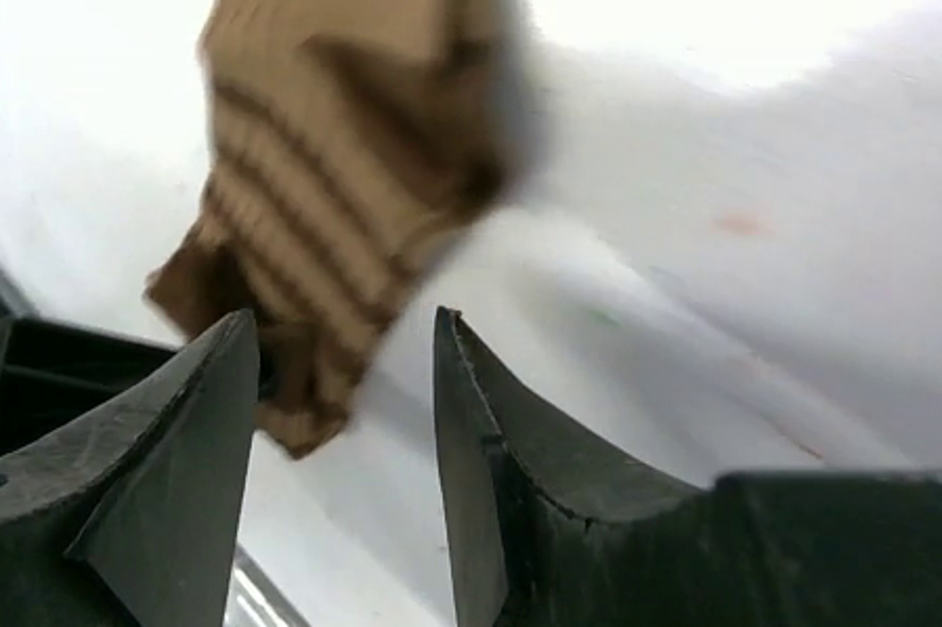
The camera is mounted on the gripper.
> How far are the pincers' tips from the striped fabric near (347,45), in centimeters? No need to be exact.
7 centimeters
